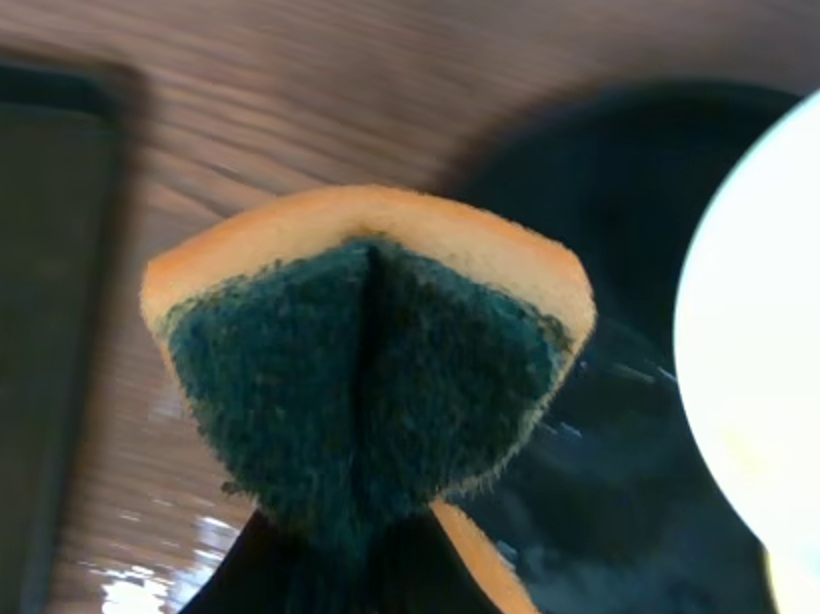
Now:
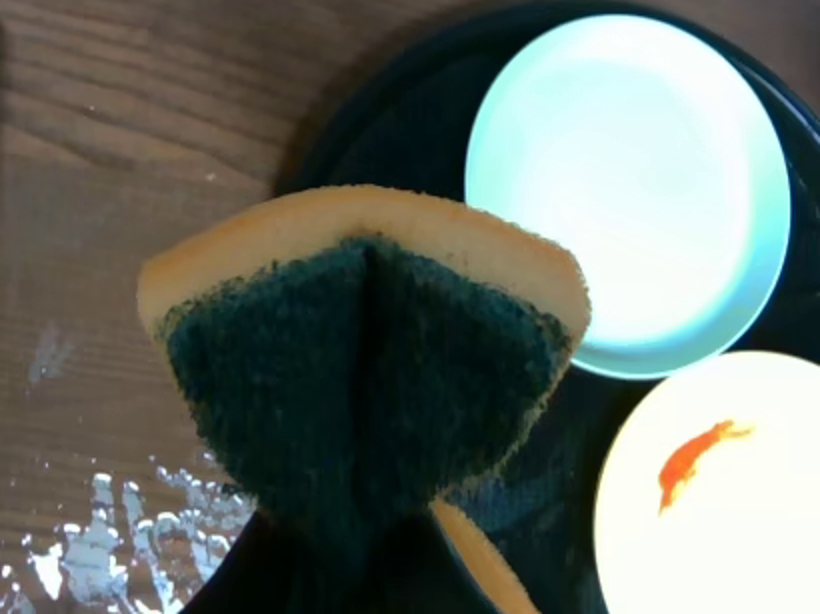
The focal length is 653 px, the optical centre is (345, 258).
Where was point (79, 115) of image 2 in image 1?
[215, 173]
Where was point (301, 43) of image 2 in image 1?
[423, 113]
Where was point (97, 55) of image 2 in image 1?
[235, 119]
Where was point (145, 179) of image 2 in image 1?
hidden
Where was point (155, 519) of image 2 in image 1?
hidden
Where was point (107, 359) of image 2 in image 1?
hidden
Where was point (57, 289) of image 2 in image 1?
hidden
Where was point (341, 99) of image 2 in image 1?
[459, 167]
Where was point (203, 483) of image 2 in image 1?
hidden
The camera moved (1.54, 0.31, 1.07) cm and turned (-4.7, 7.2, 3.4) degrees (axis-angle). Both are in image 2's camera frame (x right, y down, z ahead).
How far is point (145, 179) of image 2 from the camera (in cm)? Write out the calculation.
Match in image 1: hidden, so can't triangulate
Depth by eye ≈ 30.5 cm
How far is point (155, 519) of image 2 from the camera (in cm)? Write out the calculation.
Match in image 1: hidden, so can't triangulate
Depth by eye ≈ 29.4 cm
